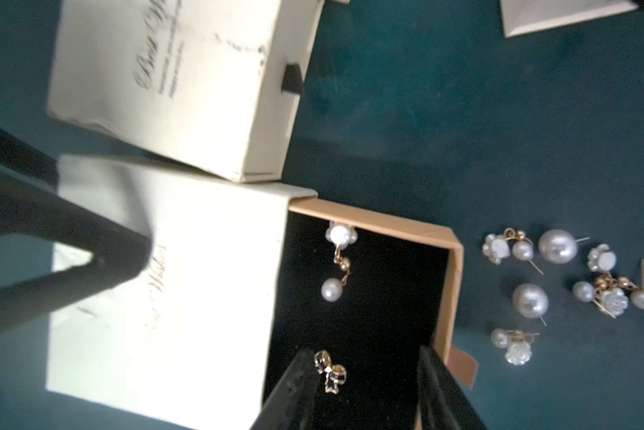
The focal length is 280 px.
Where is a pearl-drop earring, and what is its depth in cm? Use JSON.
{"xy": [558, 245], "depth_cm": 11.9}
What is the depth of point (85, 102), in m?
0.104
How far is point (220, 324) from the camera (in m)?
0.108
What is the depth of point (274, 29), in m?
0.097
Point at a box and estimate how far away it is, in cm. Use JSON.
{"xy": [181, 37], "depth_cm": 9.9}
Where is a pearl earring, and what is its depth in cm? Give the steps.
Position in the image: (513, 340)
Endpoints: (493, 344), (530, 350)
Apparent size = sqrt((530 - 493)**2 + (350 - 344)**2) = 37 px
True size ~ 1.7 cm
Depth = focal length * true size / apparent size = 280 * 1.7 / 37 = 12.9 cm
